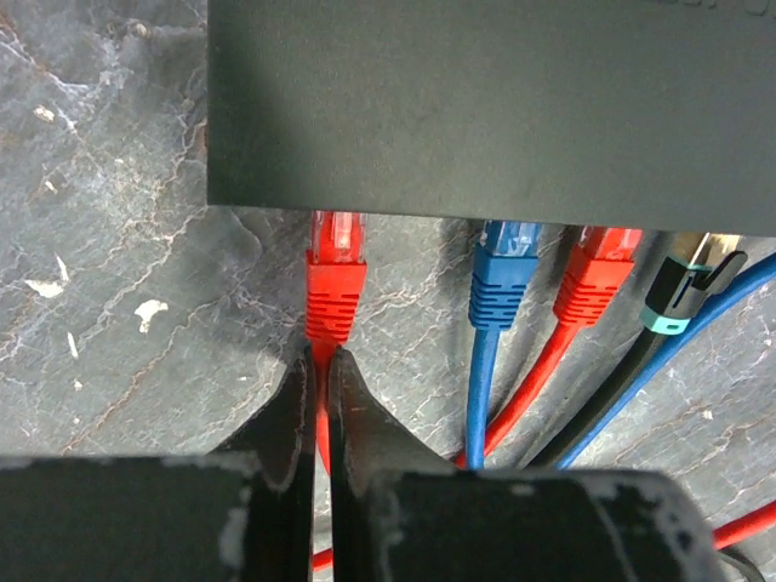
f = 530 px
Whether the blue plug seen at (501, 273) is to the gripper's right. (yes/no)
Yes.

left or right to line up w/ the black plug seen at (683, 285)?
Right.

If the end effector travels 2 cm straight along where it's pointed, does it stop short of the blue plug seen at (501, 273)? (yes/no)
No.

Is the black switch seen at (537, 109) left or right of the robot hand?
Right.

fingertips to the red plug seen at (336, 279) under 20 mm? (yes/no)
No.

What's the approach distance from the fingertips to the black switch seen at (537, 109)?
1.4 cm.

